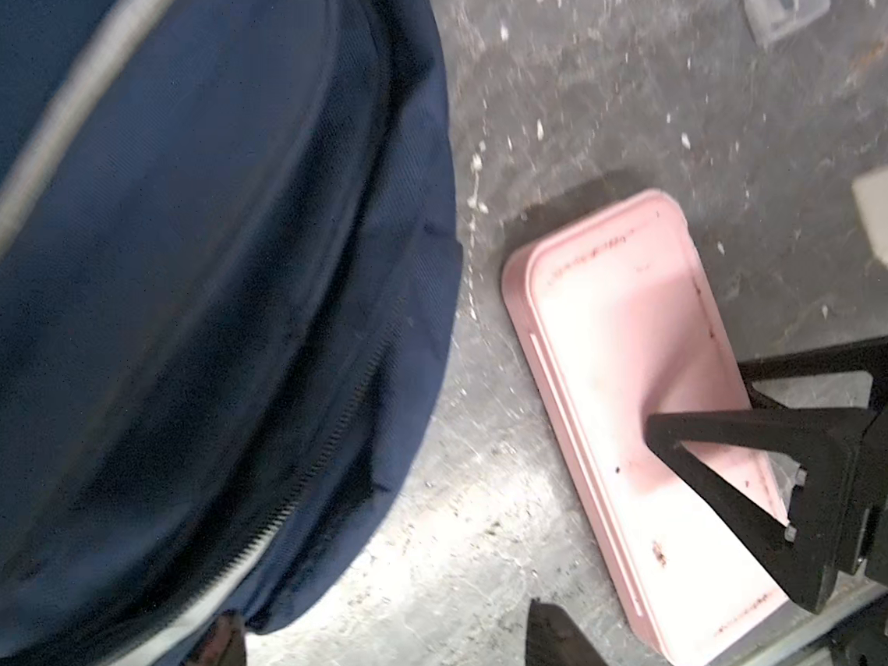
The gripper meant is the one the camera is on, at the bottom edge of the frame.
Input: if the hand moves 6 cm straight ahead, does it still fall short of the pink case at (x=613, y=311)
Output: Yes.
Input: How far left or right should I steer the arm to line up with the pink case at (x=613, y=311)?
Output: 10.2 cm right.
